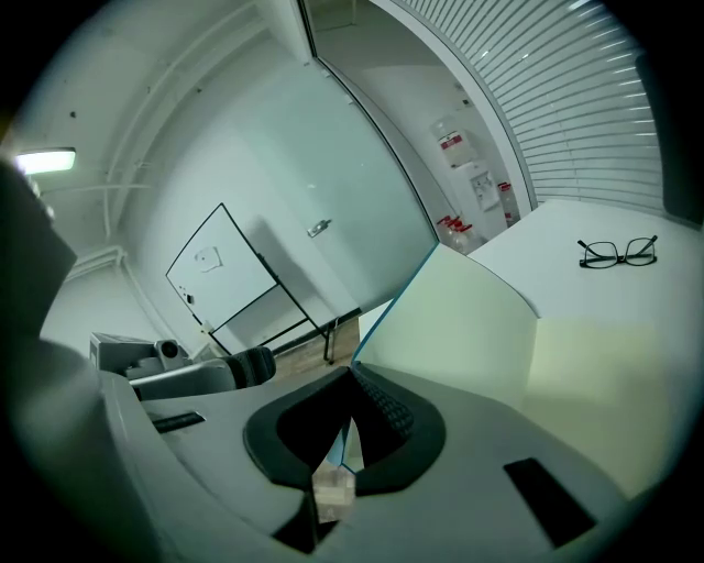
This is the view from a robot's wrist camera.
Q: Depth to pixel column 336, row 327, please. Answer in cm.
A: 187
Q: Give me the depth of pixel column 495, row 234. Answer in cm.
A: 124
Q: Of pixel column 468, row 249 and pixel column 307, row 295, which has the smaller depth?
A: pixel column 468, row 249
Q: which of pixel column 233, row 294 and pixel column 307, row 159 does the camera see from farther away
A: pixel column 233, row 294
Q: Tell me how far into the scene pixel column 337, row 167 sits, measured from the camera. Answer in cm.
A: 110
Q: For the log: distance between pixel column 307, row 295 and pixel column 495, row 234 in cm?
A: 198
